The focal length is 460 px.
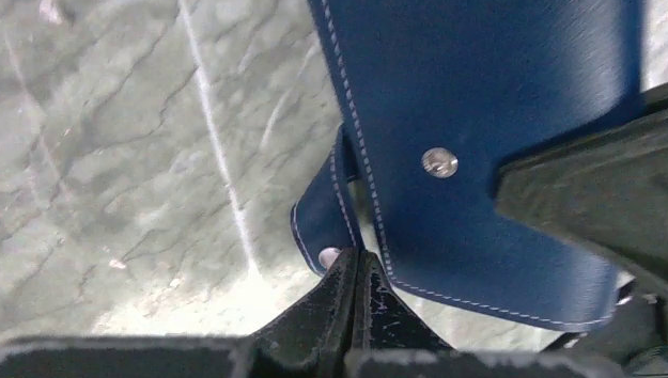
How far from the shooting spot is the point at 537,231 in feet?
0.377

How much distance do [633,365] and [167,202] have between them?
0.271 metres

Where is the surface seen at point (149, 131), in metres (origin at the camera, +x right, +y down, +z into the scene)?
(-0.050, -0.015, 0.131)

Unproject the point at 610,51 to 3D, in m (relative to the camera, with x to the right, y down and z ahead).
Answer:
(0.054, -0.027, 0.086)

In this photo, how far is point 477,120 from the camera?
0.346 feet

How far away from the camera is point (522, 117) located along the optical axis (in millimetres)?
100

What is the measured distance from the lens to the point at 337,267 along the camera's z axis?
0.402 feet

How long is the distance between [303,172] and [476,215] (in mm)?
57

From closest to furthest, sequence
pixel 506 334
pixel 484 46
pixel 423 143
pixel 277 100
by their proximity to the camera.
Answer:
pixel 484 46, pixel 423 143, pixel 277 100, pixel 506 334

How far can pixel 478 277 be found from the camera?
132 mm

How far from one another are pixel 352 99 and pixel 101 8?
0.064 metres

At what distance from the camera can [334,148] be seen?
0.456ft

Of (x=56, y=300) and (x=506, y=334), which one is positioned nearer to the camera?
(x=56, y=300)

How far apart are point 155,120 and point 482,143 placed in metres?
0.087

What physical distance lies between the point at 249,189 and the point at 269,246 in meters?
0.021

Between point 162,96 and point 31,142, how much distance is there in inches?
1.32

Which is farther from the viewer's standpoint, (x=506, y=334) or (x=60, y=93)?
(x=506, y=334)

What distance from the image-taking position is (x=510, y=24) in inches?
3.56

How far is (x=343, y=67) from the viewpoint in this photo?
0.376 feet

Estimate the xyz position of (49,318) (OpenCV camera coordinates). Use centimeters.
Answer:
(-8.2, 3.8, 14.1)

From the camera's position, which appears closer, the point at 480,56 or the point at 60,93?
the point at 480,56

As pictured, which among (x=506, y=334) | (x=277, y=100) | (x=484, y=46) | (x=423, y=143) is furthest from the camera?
(x=506, y=334)

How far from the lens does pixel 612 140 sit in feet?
0.293
